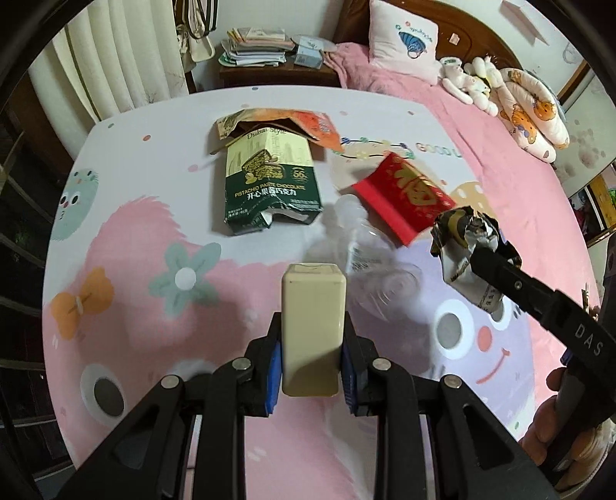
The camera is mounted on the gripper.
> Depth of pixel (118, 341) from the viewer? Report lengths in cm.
Measured from the camera, pixel (118, 341) is 16.1 cm away.
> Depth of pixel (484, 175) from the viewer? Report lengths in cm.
Measured from the camera, pixel (484, 175) is 55.6 cm away.
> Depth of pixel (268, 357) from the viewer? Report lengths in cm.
Measured from the camera, pixel (268, 357) is 8.5 cm away.
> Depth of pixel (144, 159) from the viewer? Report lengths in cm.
Measured from the camera, pixel (144, 159) is 23.2 cm away.
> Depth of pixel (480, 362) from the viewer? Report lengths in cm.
Measured from the camera, pixel (480, 362) is 20.8 cm away.
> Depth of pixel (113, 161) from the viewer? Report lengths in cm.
Measured from the camera, pixel (113, 161) is 22.4 cm away.
